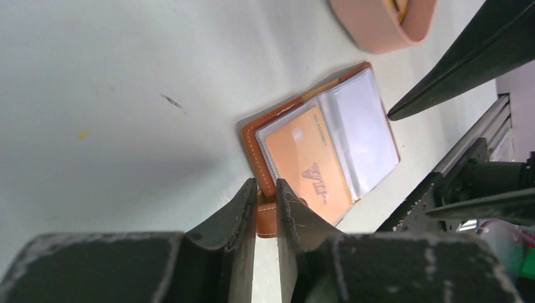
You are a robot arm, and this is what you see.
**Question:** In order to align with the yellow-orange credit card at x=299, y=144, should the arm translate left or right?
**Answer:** right

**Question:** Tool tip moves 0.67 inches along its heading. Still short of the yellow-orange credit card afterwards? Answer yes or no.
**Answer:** yes

